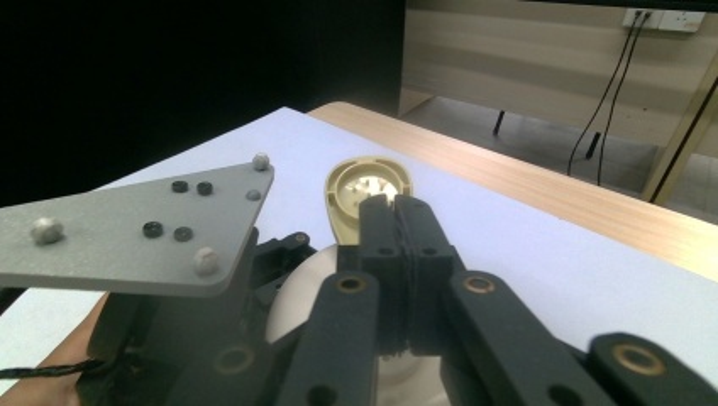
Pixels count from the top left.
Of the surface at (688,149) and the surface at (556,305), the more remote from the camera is the surface at (688,149).
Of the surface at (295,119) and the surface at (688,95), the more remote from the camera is the surface at (688,95).
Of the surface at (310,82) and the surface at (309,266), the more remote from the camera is the surface at (310,82).
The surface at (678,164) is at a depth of 116.7 cm.
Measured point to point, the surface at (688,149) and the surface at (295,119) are 126.9 cm apart.
